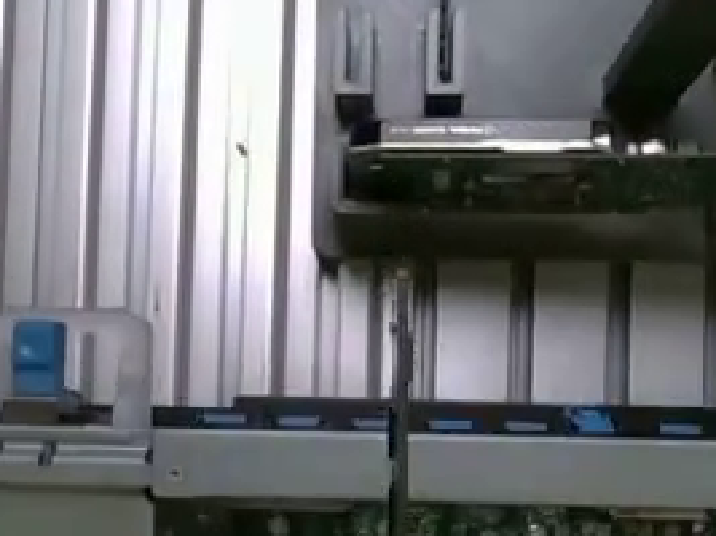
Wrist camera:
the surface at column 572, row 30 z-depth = 0.448 meters
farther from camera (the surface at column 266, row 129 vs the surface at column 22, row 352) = The surface at column 266, row 129
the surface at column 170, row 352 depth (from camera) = 0.434 meters
